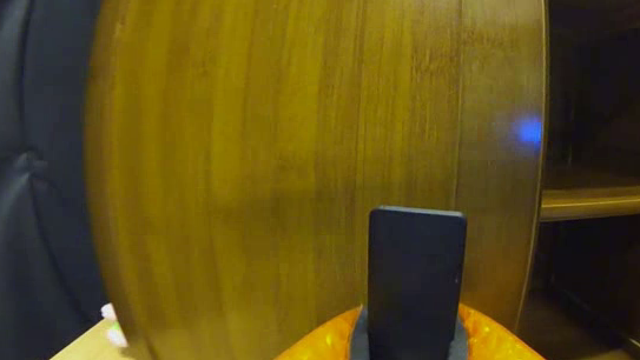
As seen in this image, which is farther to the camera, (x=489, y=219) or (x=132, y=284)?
(x=132, y=284)

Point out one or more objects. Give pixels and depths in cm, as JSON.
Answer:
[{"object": "dark flat handle", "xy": [417, 272], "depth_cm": 11.8}]

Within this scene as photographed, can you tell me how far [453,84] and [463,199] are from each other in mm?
53

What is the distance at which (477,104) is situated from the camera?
13.4cm

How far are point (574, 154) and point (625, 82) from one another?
17.8cm

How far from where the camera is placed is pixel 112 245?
244mm

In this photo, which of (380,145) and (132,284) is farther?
(132,284)

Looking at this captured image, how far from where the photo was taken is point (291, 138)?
17.3cm

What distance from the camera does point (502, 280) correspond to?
0.14m

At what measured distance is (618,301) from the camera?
1.214 feet

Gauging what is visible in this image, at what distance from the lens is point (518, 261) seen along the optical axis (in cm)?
13.2

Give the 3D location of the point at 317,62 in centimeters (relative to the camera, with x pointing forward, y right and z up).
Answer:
(16.3, -0.2, 5.9)

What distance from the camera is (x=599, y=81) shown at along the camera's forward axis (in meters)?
0.42

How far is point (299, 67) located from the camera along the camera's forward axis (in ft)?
0.55

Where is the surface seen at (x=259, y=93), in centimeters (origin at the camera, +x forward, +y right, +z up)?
(17.8, -3.0, 4.7)

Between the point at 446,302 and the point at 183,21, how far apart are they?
208 millimetres

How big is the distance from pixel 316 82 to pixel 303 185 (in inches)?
2.09
